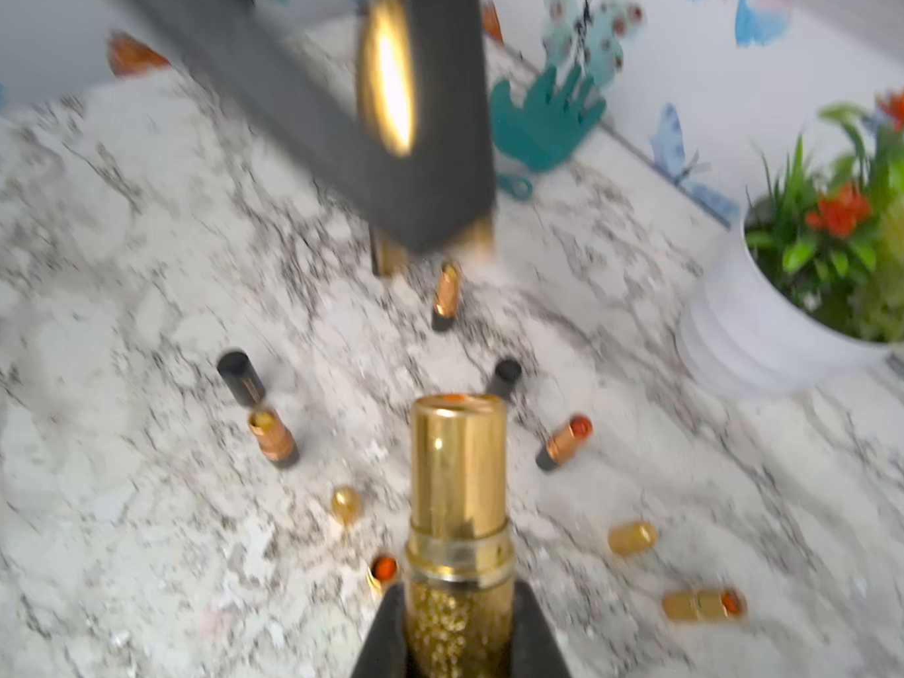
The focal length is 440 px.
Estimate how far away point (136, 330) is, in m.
0.337
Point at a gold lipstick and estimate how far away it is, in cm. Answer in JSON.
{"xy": [458, 553], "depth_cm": 7.1}
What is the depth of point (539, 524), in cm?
30.7
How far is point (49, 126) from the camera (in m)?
0.425
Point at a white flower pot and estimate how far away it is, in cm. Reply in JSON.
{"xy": [754, 349], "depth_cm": 31.0}
